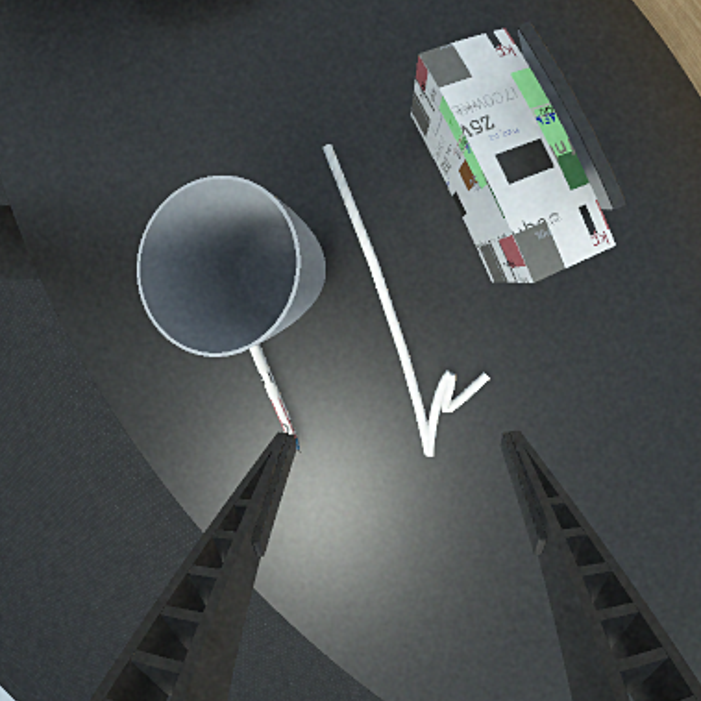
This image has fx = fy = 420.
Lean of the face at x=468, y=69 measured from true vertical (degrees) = 90
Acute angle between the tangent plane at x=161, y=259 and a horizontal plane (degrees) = 89
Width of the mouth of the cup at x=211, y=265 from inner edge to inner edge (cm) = 7.3
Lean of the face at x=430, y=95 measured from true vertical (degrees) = 0
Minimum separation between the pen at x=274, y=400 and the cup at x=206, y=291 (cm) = 1.2
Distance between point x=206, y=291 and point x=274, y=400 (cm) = 9.1
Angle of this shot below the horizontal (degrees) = 79
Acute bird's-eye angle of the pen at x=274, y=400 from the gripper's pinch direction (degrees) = 71
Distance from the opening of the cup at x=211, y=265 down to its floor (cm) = 11.2
